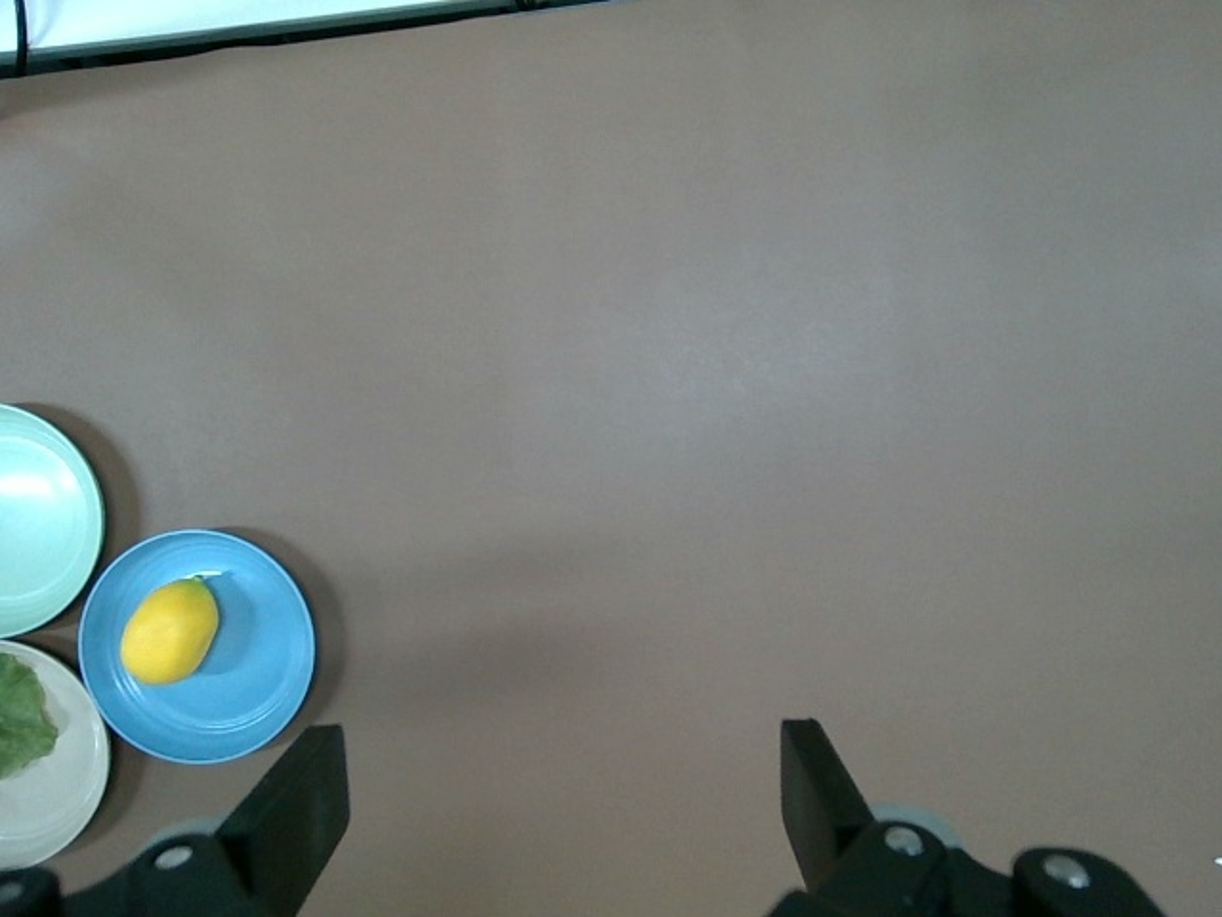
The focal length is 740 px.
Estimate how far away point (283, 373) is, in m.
0.630
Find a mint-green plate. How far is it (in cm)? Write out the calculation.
Location: (52, 524)
Edge pixels: (51, 425), (51, 618)
Size in pixels = 618 - 425 = 193 px
True size ≈ 16.3 cm
Distance from the camera = focal length * true size / size in pixels = 740 * 16.3 / 193 = 62.5 cm
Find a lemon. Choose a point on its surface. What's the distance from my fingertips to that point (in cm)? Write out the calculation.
Where the fingertips would meet: pixel (566, 730), depth ≈ 16.4 cm
Lemon: pixel (172, 629), depth ≈ 58.1 cm
Ahead = object depth - fingertip depth = 58.1 - 16.4 = 41.7 cm
Right of the fingertips ≈ -34.0 cm
Down from the fingertips ≈ 7.3 cm
Straight-line distance = sqrt(ahead^2 + right^2 + down^2) = sqrt(41.7^2 + (-34.0)^2 + 7.3^2) = 54.3 cm
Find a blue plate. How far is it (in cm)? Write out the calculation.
Location: (218, 715)
Edge pixels: (79, 646), (314, 646)
Size in pixels = 314 - 79 = 235 px
True size ≈ 19.7 cm
Distance from the camera = focal length * true size / size in pixels = 740 * 19.7 / 235 = 62.0 cm
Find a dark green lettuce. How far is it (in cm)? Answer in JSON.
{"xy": [35, 740], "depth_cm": 62.6}
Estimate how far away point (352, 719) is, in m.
0.640
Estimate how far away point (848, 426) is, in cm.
62.8
